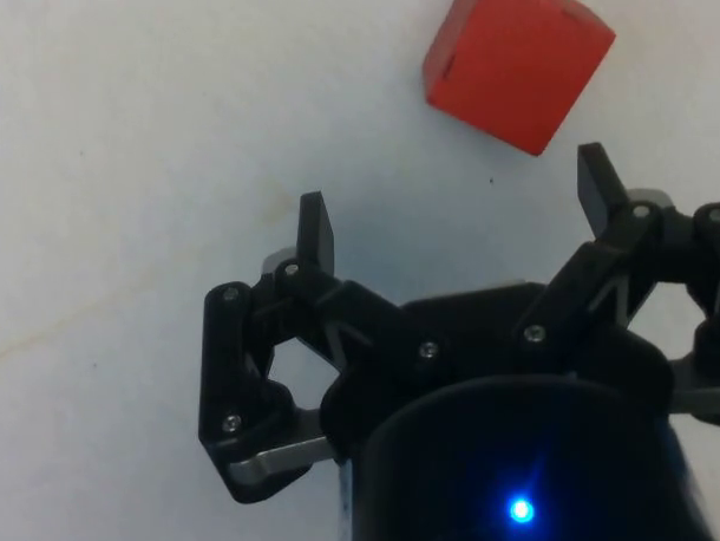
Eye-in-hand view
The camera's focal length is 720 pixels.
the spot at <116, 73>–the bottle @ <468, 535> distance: not in frame
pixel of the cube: <518, 62>
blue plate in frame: 0
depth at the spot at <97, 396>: 16.0 inches
